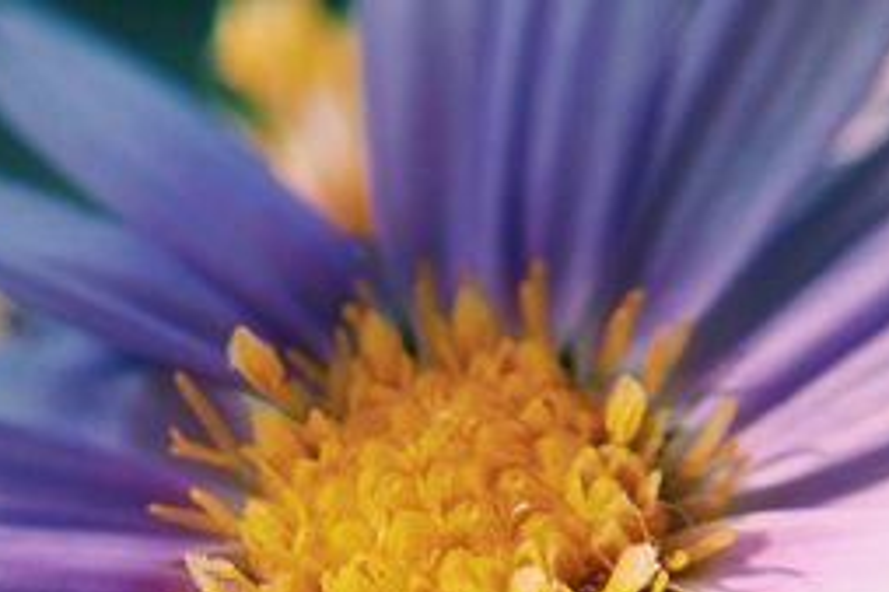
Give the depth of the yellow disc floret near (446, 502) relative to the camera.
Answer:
It's about 3.2 in away.
